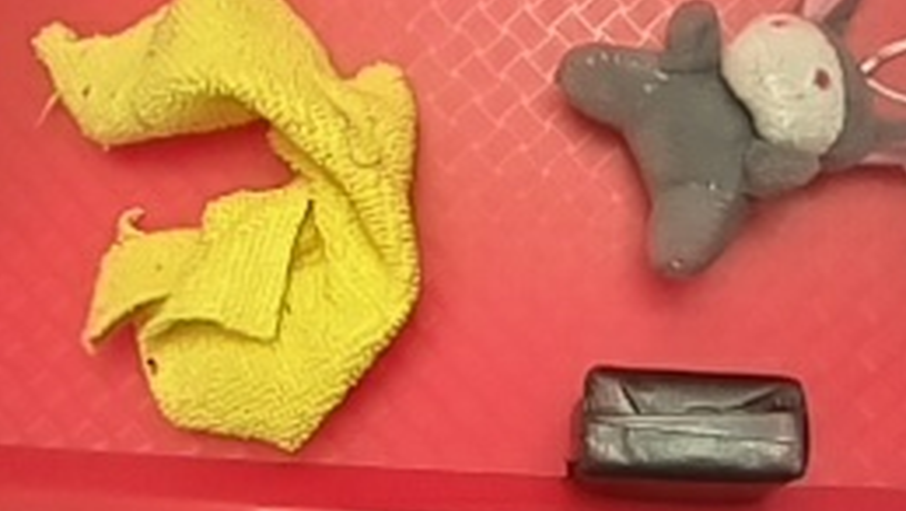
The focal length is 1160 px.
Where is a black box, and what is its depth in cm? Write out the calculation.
Pixel: (687, 432)
Endpoints: (580, 422), (807, 432)
Size in the image = sqrt((807 - 580)^2 + (432 - 422)^2) = 227 px
Physical size ≈ 4.8 cm
Depth = focal length * physical size / size in the image = 1160 * 4.8 / 227 = 24.5 cm
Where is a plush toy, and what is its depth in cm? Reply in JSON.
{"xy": [739, 103], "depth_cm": 25.8}
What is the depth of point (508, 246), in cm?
28.7
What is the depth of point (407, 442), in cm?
28.4
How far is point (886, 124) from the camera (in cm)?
26.8
